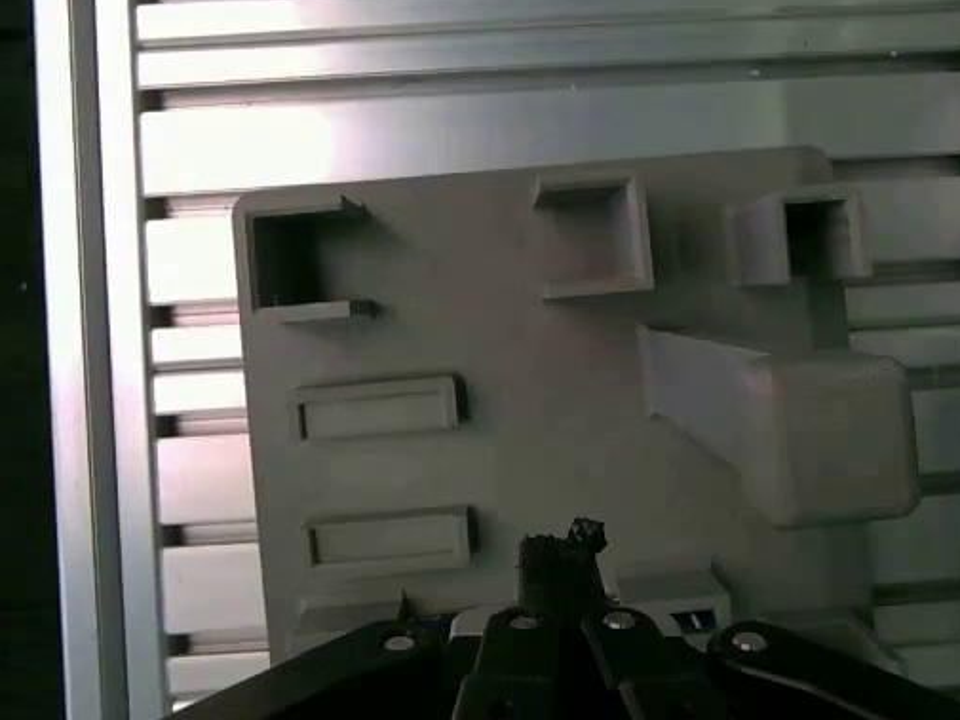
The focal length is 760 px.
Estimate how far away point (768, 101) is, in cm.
27.9
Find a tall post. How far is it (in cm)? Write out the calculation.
Location: (787, 426)
Endpoints: (766, 516), (784, 359)
Apparent size = √((784 - 766)² + (516 - 359)²) = 158 px
Physical size ≈ 2.8 cm
Distance = focal length × physical size / apparent size = 760 × 2.8 / 158 = 13.5 cm
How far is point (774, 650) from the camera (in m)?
0.10
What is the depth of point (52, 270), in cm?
27.1
